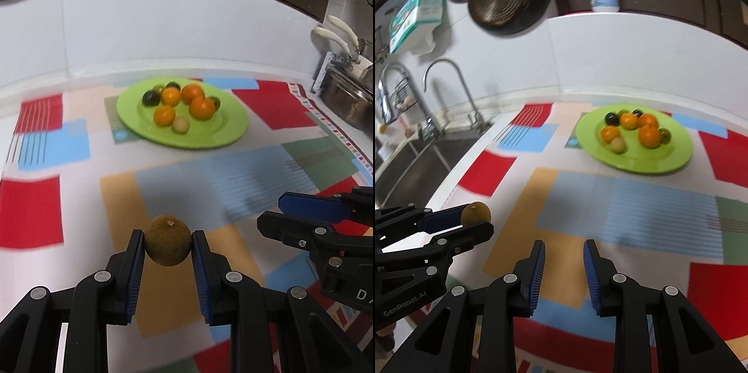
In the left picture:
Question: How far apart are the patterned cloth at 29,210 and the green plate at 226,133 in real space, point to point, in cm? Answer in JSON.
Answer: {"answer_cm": 28.6}

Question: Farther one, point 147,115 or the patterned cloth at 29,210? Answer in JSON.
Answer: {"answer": "point 147,115"}

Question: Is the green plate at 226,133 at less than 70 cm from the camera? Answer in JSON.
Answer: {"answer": true}

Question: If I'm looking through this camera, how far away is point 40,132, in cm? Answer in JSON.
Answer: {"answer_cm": 27.4}

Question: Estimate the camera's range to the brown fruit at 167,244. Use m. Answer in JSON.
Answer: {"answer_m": 0.106}

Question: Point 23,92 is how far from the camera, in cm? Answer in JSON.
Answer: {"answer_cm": 28.9}

